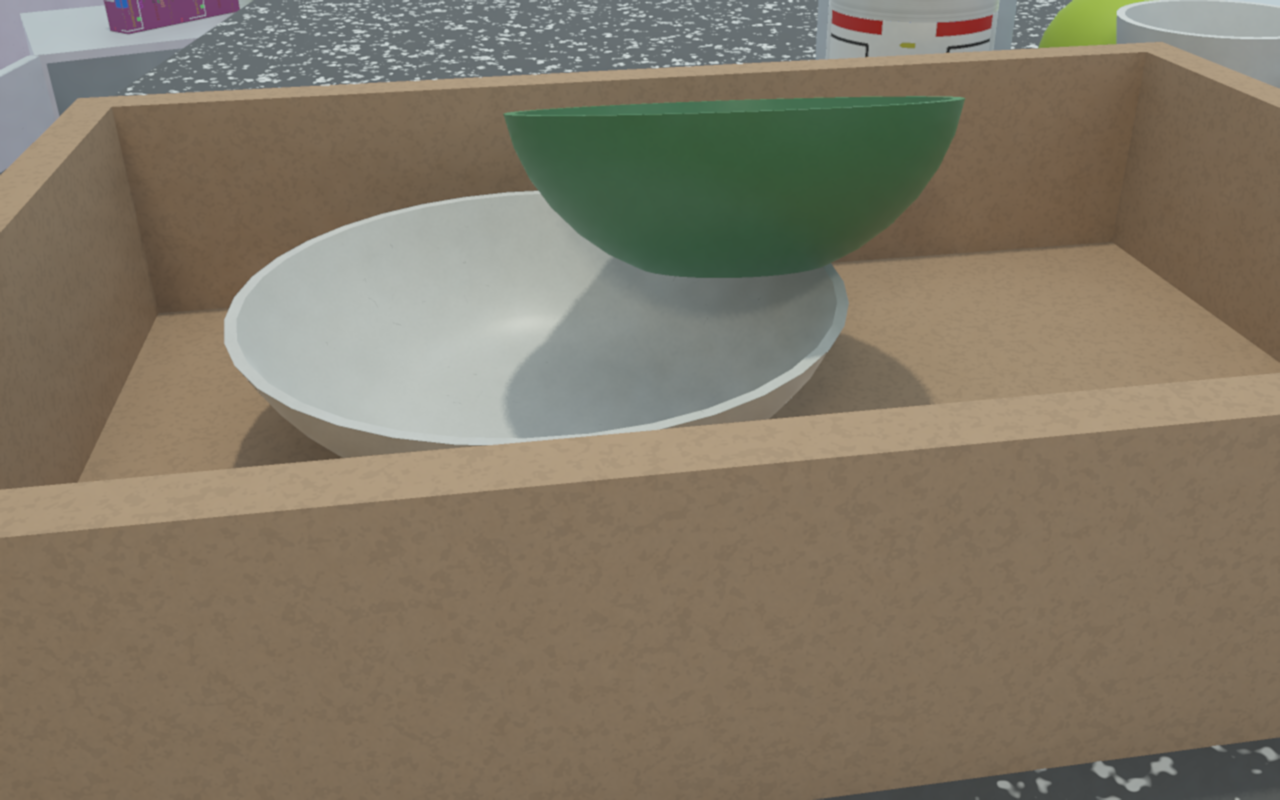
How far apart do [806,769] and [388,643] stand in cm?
8.1

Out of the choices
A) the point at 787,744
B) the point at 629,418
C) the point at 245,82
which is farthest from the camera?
the point at 245,82

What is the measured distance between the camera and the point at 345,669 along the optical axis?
192 mm

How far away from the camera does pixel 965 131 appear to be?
1.408 feet

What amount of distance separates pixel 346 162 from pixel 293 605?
0.809ft

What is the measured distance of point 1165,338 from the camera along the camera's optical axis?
0.386 m

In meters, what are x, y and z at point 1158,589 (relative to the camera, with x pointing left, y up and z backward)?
(-0.092, -0.034, -0.212)

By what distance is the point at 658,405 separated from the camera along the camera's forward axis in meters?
0.343

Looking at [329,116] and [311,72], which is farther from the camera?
[311,72]

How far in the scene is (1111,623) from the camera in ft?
0.701

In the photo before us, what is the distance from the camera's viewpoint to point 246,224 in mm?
405

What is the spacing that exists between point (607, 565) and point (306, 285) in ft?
0.633

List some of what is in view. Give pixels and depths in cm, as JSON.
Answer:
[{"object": "bowl", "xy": [513, 334], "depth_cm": 38.0}]

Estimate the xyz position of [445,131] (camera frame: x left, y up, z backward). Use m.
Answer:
(0.065, 0.090, -0.400)

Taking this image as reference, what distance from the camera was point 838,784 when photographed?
8.76 inches

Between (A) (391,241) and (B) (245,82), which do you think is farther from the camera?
(B) (245,82)

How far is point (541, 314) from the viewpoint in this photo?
0.384 m

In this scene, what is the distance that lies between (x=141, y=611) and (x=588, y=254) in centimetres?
23.2
